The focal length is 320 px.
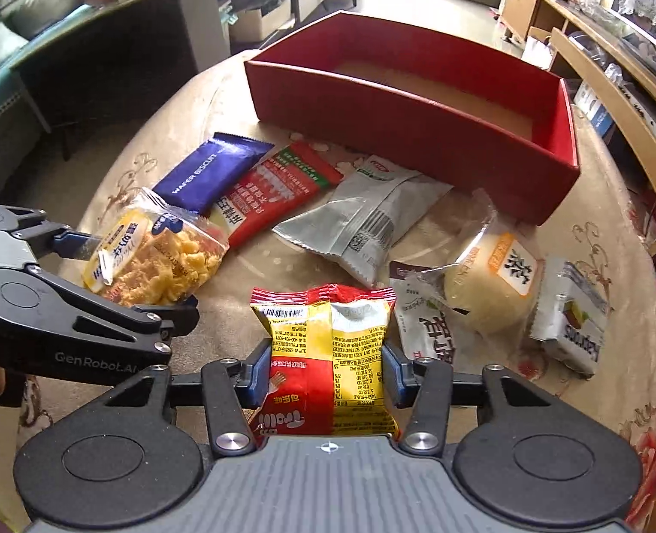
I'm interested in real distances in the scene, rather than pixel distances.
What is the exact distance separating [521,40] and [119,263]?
1.509 meters

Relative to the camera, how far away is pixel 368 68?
0.331 metres

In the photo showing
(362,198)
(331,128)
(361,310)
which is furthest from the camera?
(331,128)

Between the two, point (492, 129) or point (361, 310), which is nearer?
point (361, 310)

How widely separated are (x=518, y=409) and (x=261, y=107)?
0.298 m

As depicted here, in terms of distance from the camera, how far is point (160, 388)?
2.83 inches

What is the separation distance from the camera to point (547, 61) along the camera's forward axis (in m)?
0.682

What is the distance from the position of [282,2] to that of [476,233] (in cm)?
98.6

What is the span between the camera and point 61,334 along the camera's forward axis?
0.074 m

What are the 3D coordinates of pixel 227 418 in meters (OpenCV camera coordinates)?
(-0.023, 0.034, 0.064)

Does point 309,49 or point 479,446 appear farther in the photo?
point 309,49

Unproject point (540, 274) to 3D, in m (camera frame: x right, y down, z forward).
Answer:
(0.131, 0.004, 0.165)

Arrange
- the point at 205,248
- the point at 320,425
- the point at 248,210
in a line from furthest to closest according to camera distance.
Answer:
the point at 248,210 > the point at 205,248 > the point at 320,425

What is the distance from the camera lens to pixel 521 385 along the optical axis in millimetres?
73

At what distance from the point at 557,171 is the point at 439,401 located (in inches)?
7.49

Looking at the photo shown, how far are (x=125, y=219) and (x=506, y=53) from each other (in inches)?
14.72

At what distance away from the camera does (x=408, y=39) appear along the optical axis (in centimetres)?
28.2

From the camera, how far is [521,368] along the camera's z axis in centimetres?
17.3

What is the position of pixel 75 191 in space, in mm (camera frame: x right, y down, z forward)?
(-665, -201, 633)

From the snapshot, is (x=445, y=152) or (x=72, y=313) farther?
(x=445, y=152)

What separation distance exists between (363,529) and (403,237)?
0.202 m

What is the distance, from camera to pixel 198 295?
0.675 feet

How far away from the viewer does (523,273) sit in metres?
0.160
